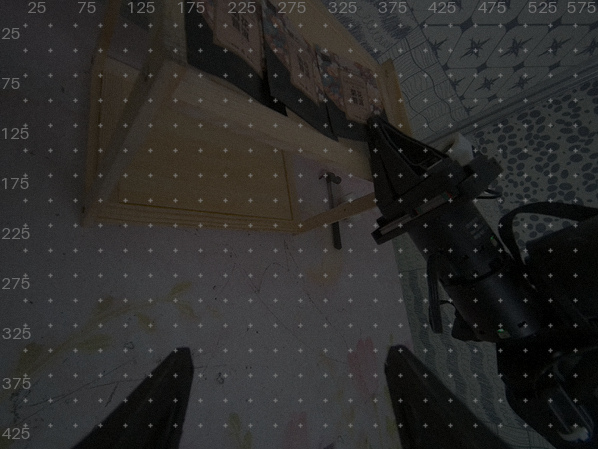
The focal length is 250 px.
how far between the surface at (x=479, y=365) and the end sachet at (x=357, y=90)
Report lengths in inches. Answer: 28.4 inches
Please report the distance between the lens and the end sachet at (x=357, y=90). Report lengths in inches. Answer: 10.3 inches
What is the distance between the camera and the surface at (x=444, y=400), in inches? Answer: 2.7 inches
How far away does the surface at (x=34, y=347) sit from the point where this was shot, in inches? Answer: 7.8 inches
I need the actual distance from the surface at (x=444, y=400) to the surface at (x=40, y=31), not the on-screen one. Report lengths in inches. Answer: 17.0 inches
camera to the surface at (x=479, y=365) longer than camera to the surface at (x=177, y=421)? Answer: Yes
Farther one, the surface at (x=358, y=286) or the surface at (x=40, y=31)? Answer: The surface at (x=358, y=286)
